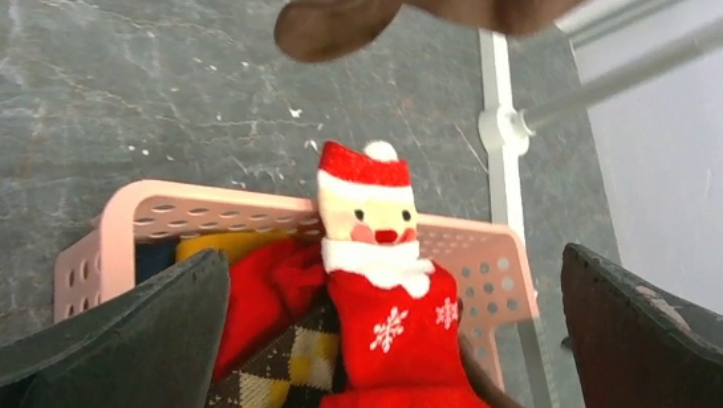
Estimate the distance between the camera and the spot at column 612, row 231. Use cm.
81.6

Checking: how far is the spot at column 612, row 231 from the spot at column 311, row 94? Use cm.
58.2

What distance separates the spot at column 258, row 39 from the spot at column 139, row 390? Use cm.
32.5

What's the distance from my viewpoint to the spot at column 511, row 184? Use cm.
57.0

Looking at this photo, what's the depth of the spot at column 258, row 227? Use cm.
27.4

